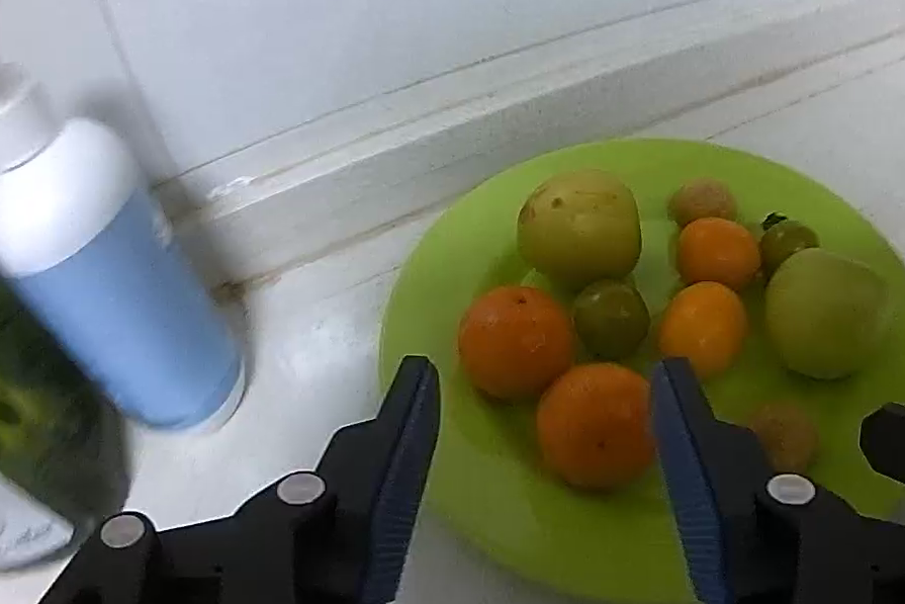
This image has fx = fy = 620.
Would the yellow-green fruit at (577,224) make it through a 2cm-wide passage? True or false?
False.
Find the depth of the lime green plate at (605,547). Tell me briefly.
In camera coordinates, the lime green plate at (605,547) has a depth of 17.3cm.
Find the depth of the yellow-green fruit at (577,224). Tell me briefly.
The z-distance from the camera to the yellow-green fruit at (577,224) is 23.5cm.
